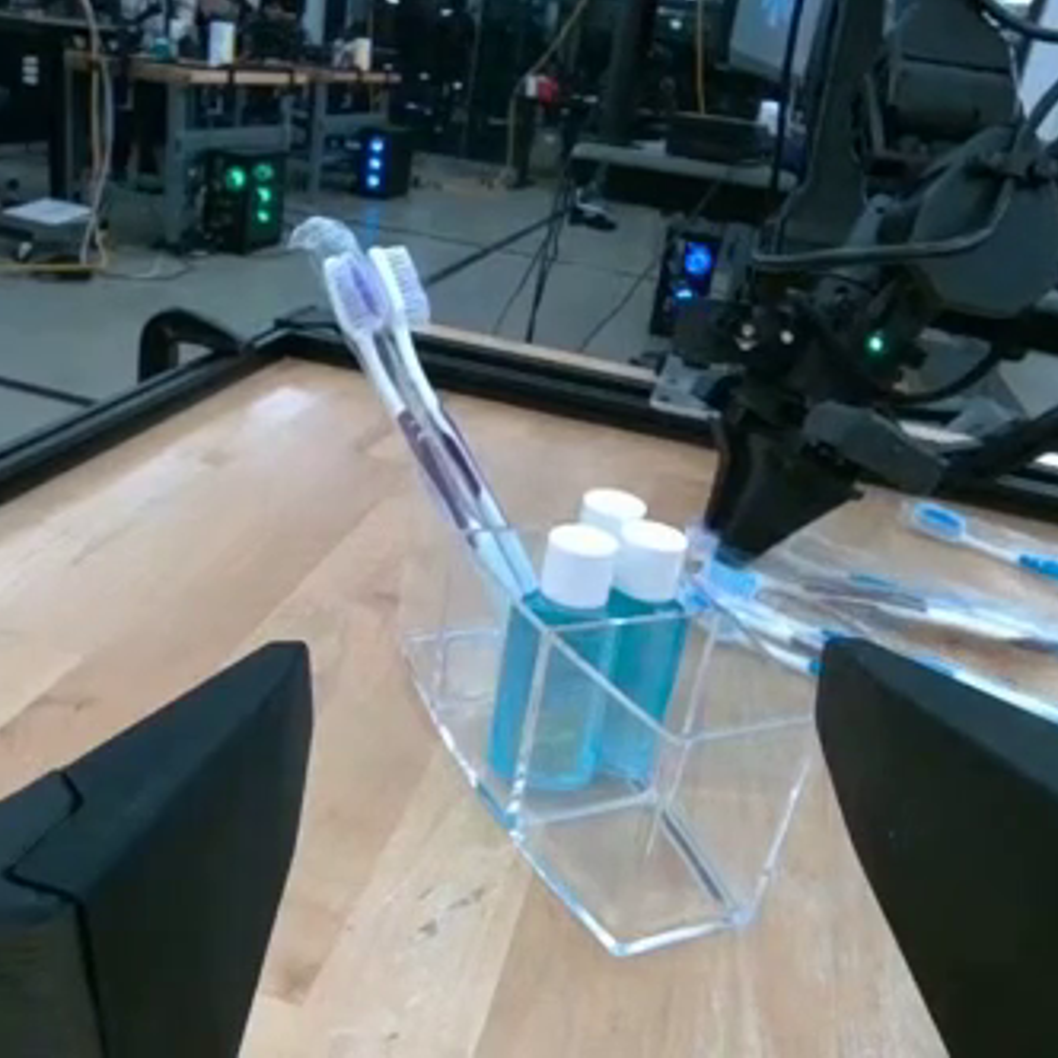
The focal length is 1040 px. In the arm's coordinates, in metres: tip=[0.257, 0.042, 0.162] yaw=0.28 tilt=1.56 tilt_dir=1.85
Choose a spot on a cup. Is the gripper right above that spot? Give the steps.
Cup: at (600, 788)
Where the gripper would land: below the image
Gap right in the image ≈ 0.056 m
Gap up in the image ≈ 0.201 m
Image right, in the arm's axes = (cos(yaw), sin(yaw)) = (cos(0.28), sin(0.28)) = (0.961, 0.276)
Image up, in the arm's axes = (-sin(yaw), cos(yaw)) = (-0.276, 0.961)
Move = gap right × image right + gap up × image up = 0.056 × (0.961, 0.276) + 0.201 × (-0.276, 0.961) = (-0.002, 0.209) m
Target = tip + move = (0.257, 0.042) + (-0.002, 0.209) = (0.255, 0.251) m
Distance to move = √((-0.002)² + 0.209²) = 0.209 m
Lined up (within 0.02 m)? 0.209 ≥ 0.02, so no
